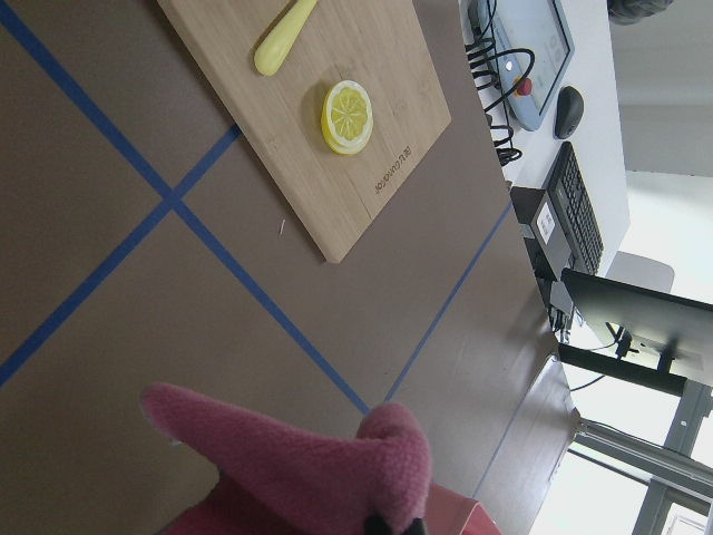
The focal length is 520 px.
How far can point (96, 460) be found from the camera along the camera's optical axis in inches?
15.50

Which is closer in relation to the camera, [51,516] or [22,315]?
[22,315]

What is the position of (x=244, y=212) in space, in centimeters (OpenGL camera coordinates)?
(-9.7, 5.0, -44.6)

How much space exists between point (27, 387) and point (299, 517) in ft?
0.896

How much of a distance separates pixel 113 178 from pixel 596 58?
3.784 ft

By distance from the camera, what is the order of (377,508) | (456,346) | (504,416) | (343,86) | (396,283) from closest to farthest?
1. (377,508)
2. (343,86)
3. (396,283)
4. (456,346)
5. (504,416)

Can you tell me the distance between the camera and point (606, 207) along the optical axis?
1448mm

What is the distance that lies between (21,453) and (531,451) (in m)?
1.008

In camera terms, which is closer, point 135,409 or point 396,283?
point 135,409

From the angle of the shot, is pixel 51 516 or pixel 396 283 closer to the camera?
pixel 51 516

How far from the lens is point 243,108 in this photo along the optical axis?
1.342ft

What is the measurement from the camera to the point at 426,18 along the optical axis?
56.3 centimetres

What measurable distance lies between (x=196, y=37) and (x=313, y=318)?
11.06 inches

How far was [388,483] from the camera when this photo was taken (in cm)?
14.5

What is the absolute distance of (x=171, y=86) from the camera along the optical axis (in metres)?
0.376

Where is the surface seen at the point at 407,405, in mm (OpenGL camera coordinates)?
(68, -183, -704)

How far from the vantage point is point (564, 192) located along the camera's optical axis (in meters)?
1.133

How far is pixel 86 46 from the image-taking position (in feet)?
1.083

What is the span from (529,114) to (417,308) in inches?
19.37

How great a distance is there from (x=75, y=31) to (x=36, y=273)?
6.13 inches

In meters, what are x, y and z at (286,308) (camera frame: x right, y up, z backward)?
(-0.068, -0.037, -0.505)

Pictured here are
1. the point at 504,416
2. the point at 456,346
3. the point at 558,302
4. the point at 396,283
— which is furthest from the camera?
the point at 558,302

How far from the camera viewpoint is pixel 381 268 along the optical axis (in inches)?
23.67
